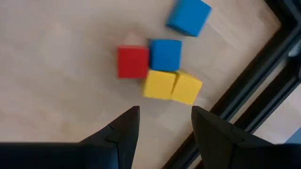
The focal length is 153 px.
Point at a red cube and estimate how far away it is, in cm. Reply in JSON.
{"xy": [132, 61], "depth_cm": 14.6}
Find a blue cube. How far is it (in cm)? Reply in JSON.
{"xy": [165, 54], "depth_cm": 15.0}
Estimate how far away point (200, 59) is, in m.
0.19
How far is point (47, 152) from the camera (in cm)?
3.6
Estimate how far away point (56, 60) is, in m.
0.16
